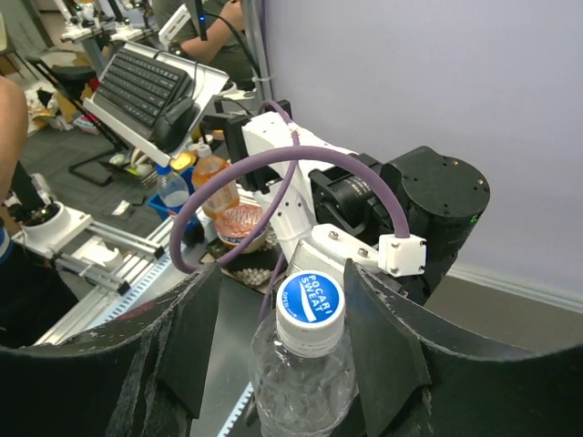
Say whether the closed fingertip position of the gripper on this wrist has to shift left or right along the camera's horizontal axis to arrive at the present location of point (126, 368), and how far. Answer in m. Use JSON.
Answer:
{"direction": "left", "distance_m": 0.025}

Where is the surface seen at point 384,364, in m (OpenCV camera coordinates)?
(0.023, 0.036, 0.089)

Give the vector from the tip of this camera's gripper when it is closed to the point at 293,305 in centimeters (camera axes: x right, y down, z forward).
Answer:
(0.5, 1.5, 0.1)

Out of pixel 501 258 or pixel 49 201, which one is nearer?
pixel 501 258

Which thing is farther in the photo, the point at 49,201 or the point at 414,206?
the point at 49,201

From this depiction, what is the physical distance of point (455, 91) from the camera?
1.901 feet

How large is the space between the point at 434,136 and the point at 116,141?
272.7cm

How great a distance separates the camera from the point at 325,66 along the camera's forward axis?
66.2 cm

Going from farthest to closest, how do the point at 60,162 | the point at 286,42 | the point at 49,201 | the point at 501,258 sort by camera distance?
1. the point at 60,162
2. the point at 49,201
3. the point at 501,258
4. the point at 286,42

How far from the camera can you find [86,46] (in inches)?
109.69

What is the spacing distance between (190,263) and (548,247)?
29.92 inches

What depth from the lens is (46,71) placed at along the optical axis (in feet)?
7.755

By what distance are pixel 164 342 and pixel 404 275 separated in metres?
0.128

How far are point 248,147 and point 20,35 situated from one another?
4522 mm

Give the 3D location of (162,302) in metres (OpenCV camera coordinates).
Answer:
(-0.036, 0.023, 0.099)

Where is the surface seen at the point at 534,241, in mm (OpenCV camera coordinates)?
(472, 39, 687)

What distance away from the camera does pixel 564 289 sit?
723 mm

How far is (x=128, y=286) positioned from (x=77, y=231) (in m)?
0.262

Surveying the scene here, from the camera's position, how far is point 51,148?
9.987 ft

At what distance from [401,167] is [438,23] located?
0.411 m

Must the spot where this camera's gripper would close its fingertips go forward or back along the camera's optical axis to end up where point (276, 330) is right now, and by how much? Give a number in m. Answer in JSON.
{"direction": "forward", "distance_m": 0.028}

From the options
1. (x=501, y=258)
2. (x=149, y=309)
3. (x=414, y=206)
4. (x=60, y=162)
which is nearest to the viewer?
(x=149, y=309)

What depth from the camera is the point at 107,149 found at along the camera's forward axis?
9.465 feet

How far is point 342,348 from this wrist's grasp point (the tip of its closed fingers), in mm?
53

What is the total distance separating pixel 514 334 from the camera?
0.639 m

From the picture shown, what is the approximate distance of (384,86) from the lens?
63.1 cm
